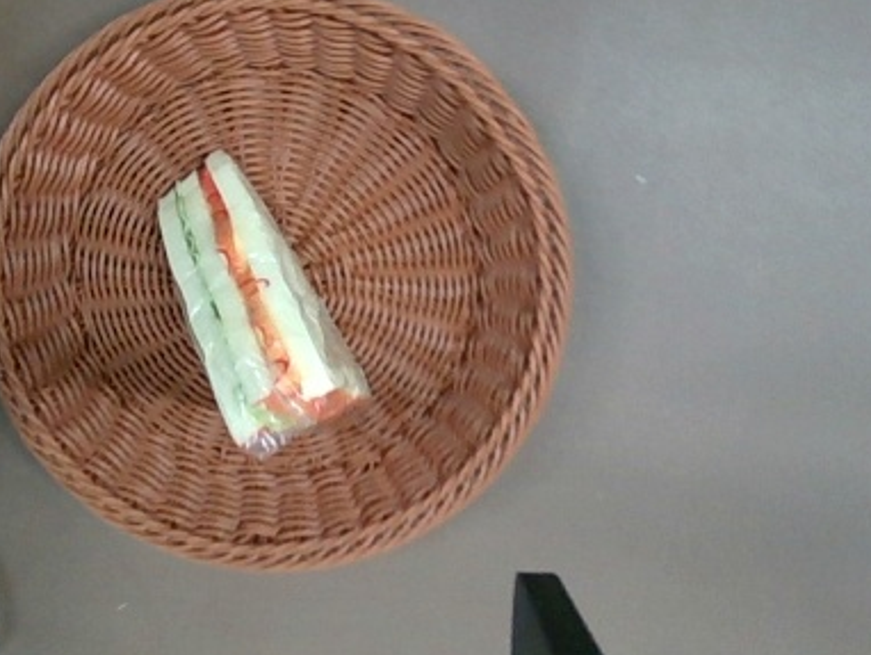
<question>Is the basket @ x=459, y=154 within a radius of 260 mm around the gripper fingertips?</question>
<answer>No</answer>
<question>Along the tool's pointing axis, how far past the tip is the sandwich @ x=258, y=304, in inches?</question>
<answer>9.1 in in the pointing direction.</answer>
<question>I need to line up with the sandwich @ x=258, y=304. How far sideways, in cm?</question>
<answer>Something like 1.6 cm to the left.</answer>
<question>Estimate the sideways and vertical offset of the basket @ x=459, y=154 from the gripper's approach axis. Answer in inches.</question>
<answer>You'd move 3.2 in to the right and 3.1 in up.</answer>
